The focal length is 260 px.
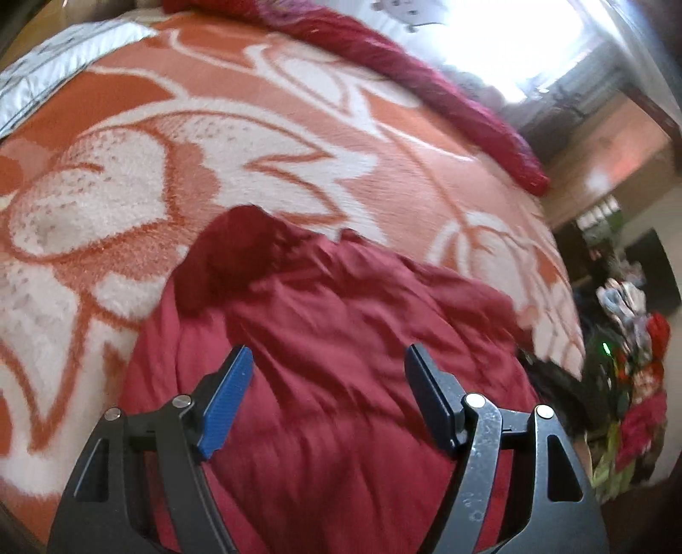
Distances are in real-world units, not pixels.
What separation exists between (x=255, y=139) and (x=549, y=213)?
86.20 inches

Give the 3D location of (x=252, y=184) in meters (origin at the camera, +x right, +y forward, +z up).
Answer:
(-0.082, 0.265, 0.102)

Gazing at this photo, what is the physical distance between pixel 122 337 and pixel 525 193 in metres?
1.30

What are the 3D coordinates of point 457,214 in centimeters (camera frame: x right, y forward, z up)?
(23.8, 43.4, 12.0)

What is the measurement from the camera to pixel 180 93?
27.0cm

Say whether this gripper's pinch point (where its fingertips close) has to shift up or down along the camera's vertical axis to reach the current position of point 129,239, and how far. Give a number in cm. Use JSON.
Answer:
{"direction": "up", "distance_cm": 6.9}

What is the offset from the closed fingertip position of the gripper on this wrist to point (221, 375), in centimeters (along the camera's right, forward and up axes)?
(-3.9, -4.3, -0.1)

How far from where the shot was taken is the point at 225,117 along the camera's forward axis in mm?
286

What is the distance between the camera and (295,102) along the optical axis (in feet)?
1.20

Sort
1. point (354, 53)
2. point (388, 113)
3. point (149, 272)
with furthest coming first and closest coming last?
point (354, 53) > point (388, 113) > point (149, 272)

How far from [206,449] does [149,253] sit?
18.3 cm

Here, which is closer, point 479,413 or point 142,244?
point 479,413

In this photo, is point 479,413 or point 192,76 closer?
point 479,413

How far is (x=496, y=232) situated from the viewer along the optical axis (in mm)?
495

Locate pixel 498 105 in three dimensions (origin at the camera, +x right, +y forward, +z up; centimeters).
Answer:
(97.6, 102.9, 99.9)

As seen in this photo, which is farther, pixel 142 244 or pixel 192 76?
pixel 192 76

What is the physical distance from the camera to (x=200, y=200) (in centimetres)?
22.9

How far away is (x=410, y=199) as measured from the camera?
379 millimetres

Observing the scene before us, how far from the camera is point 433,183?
1.439ft

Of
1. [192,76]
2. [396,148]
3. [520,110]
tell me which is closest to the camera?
[192,76]

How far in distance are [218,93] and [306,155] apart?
0.601 ft

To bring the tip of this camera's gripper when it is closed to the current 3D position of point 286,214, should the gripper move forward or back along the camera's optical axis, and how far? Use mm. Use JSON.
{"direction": "forward", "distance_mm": 137}

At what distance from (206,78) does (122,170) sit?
0.793ft

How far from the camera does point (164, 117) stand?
0.24 m

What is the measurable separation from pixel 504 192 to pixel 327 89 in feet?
2.06

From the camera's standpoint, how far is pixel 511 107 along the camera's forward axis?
102.1 cm

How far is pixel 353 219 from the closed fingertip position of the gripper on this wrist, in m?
0.21
